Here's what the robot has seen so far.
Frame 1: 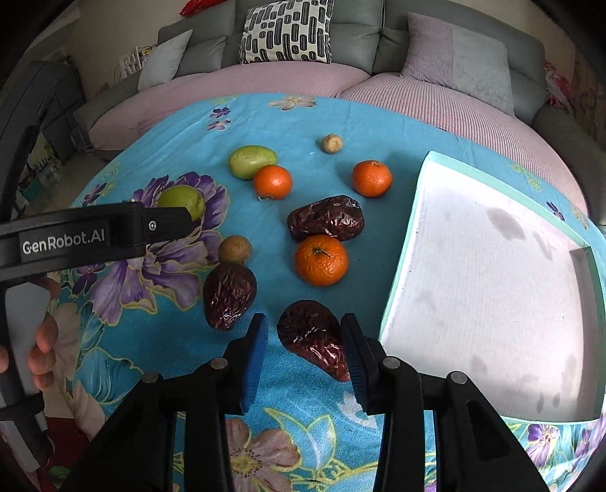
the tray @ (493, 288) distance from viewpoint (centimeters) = 14
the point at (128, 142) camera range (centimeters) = 75
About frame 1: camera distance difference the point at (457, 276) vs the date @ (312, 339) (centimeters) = 4
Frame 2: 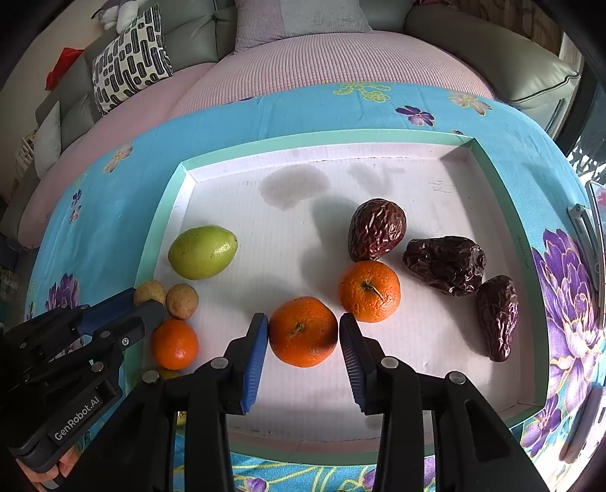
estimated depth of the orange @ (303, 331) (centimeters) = 11
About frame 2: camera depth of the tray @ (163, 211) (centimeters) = 18
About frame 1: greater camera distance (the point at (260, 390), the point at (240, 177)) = point at (240, 177)
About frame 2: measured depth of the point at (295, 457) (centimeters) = 9
